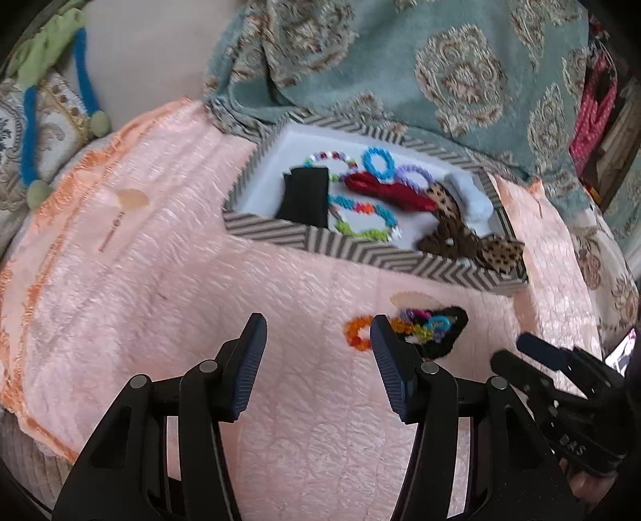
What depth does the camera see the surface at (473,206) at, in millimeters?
258
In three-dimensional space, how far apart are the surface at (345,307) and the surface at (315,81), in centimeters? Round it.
39
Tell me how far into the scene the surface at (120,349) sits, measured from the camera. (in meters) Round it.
0.14
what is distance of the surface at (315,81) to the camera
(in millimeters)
351
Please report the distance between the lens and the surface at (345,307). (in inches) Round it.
8
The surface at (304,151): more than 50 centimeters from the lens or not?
no
